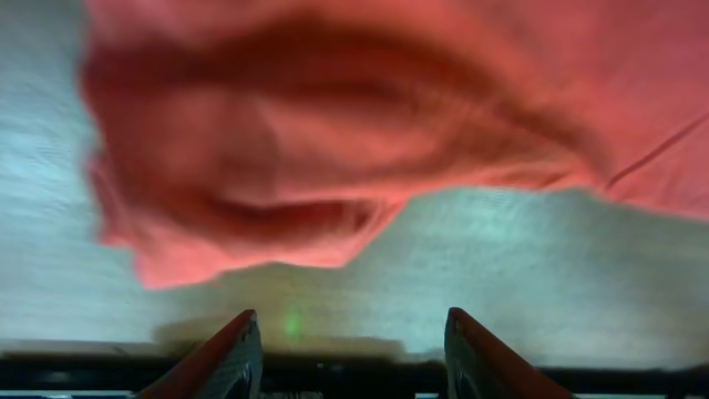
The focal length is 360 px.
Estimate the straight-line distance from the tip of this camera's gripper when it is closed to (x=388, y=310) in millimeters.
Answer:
153

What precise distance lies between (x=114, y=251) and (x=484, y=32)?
20.5 centimetres

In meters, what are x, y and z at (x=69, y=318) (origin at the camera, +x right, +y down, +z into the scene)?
(-0.174, 0.072, 0.217)

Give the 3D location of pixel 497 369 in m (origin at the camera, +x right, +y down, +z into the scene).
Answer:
(0.025, 0.030, 0.063)

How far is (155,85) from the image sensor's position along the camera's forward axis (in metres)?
0.136

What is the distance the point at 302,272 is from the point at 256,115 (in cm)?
10.7

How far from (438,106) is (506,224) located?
9.7cm

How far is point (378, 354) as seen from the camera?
0.892 ft

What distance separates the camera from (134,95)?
13.7 cm

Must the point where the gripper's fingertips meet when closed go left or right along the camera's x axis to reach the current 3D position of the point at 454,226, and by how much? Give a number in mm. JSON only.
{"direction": "right", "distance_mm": 56}

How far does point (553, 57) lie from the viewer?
0.481 ft

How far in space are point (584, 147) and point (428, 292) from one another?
4.79 inches

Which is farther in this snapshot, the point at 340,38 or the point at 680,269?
the point at 680,269

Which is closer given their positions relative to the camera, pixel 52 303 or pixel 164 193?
pixel 164 193

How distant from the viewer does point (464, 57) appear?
142 mm

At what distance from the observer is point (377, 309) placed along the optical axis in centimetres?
23.9

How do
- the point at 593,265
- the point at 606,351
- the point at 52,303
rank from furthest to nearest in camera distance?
the point at 606,351 → the point at 593,265 → the point at 52,303

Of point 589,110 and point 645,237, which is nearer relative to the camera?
point 589,110

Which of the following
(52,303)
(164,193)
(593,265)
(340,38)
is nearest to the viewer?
(340,38)

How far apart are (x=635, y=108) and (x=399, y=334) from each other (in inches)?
7.66

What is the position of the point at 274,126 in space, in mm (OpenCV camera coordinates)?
(-30, -27, 132)

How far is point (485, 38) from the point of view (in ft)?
0.457

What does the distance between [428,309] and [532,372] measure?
7.44 inches

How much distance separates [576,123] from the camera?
0.543 feet

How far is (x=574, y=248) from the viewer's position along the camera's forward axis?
0.220 m

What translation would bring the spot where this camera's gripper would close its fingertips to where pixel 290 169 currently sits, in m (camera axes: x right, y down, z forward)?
(-0.024, -0.046, 0.042)

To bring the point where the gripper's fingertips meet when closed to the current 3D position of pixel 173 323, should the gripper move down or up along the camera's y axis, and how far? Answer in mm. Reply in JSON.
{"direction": "down", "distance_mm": 45}
